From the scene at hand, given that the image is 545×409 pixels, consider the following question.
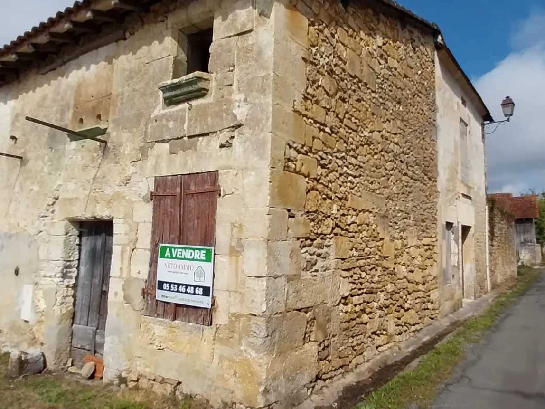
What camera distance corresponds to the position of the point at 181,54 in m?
5.64

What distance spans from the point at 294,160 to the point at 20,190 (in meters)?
5.28

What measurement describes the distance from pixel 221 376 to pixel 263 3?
155 inches

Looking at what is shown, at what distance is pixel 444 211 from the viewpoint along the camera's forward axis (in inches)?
335

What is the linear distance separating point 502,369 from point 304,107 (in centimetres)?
411

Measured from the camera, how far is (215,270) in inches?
181

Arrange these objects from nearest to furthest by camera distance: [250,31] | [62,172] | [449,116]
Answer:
[250,31], [62,172], [449,116]

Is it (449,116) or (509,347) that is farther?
(449,116)

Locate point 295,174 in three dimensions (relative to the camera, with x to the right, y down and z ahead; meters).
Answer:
(0.27, -0.32, 4.61)

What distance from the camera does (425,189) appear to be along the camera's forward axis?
7.73m

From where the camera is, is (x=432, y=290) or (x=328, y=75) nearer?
(x=328, y=75)

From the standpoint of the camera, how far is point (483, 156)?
12.3 meters

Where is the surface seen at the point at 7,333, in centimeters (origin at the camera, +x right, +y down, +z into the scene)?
(-414, 205, 739)

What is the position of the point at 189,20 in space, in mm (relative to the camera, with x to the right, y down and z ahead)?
(-990, -2274, 5471)

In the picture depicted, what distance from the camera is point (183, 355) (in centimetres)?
476

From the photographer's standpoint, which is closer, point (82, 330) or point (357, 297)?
point (357, 297)

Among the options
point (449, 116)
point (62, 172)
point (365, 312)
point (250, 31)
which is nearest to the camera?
point (250, 31)

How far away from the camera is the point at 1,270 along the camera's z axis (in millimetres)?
7729

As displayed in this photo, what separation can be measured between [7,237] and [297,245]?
556cm

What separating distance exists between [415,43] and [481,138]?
610 centimetres

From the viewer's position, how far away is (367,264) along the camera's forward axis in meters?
5.72

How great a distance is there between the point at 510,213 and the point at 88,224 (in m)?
14.9

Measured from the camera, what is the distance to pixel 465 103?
11.0 meters
